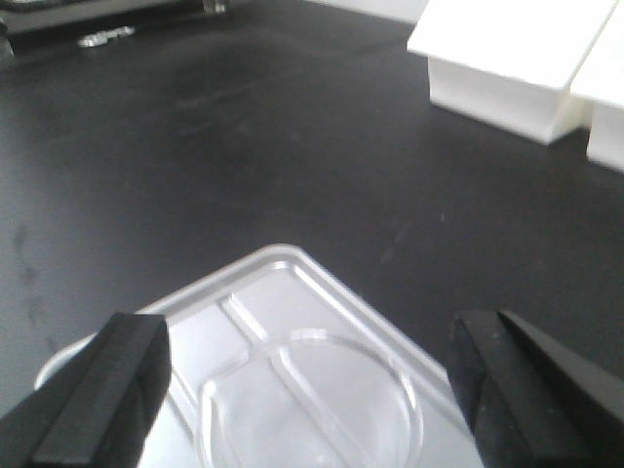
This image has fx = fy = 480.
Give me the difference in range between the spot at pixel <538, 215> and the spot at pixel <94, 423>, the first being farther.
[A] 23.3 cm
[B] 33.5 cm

[A] 23.3 cm

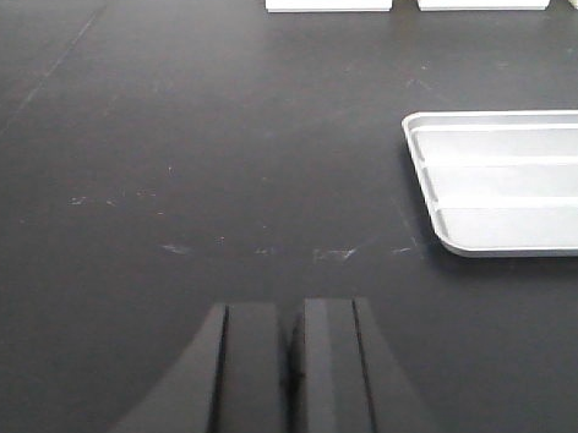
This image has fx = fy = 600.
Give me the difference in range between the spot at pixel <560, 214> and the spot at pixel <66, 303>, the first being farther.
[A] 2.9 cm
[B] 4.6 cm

[B] 4.6 cm

